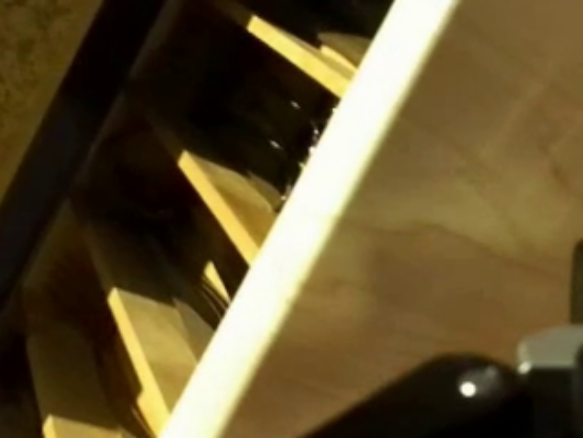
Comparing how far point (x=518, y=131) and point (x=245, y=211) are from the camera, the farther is point (x=245, y=211).
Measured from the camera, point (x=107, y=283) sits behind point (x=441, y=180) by 239 mm.
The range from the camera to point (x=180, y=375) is 369 mm.
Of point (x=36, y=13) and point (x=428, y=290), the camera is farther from point (x=36, y=13).
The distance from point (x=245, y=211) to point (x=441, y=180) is 175 mm.
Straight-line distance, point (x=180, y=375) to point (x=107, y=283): 84 mm.
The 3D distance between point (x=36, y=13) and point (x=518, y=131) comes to 234 mm.
